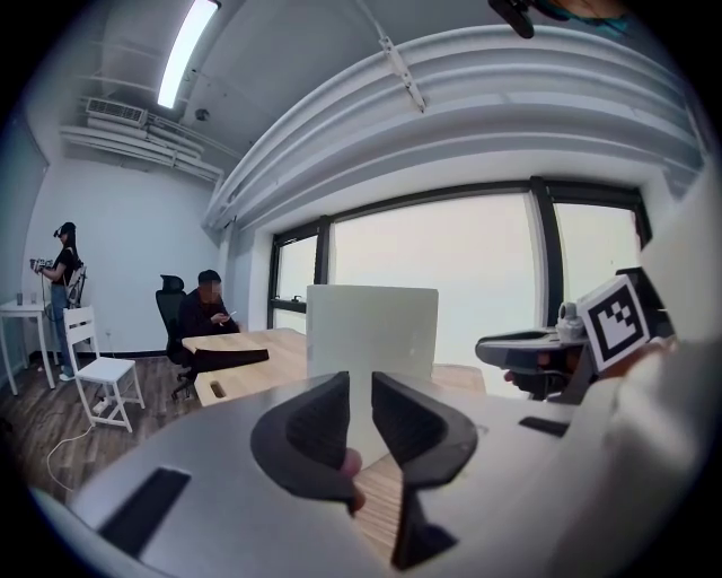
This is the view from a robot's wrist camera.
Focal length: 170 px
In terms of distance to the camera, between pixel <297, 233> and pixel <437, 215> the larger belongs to pixel <297, 233>.
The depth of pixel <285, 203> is 5.0ft.
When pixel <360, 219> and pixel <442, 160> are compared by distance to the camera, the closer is pixel <442, 160>.
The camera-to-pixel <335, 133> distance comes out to 2.6ft.
